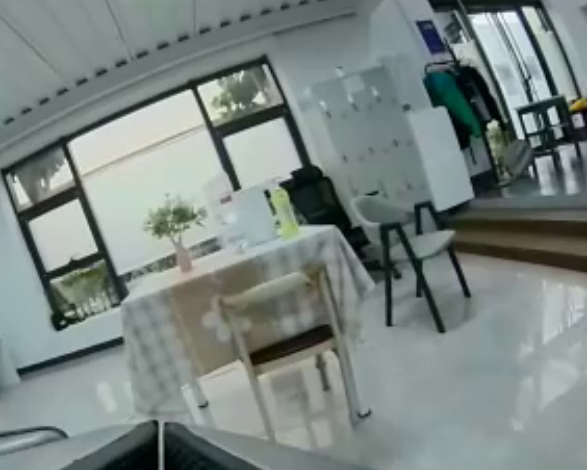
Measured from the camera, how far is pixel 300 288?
1.141m

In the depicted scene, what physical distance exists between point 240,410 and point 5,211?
3341 millimetres

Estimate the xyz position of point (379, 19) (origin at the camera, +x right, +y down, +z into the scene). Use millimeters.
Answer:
(1199, -2561, 3704)

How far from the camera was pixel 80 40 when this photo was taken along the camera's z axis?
208.8 centimetres

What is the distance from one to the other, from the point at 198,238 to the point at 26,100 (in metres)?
2.445

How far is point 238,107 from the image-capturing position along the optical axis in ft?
11.728

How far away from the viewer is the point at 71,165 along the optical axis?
2.981 metres

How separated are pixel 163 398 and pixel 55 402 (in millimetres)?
1820

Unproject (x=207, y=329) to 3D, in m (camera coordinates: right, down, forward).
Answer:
(-0.282, 0.325, 1.017)

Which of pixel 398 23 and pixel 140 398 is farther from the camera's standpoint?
pixel 398 23

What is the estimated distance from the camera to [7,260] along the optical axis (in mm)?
2497

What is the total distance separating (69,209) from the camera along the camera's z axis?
117.40 inches

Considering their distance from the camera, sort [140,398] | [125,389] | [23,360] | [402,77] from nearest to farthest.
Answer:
[140,398] → [125,389] → [23,360] → [402,77]

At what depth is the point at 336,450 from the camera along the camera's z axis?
3.513 feet

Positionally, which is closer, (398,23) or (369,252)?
(369,252)

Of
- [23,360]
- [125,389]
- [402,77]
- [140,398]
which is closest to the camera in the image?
[140,398]

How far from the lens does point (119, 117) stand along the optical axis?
3189 mm

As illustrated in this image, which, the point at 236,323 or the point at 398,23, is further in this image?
the point at 398,23

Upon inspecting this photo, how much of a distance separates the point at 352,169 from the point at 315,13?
191.4cm

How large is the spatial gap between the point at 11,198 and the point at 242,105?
3.004 meters

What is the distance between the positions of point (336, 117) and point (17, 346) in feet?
14.027

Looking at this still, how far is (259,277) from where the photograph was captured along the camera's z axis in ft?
3.482

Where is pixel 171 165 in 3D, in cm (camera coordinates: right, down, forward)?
(-132.4, -82.8, 336.4)
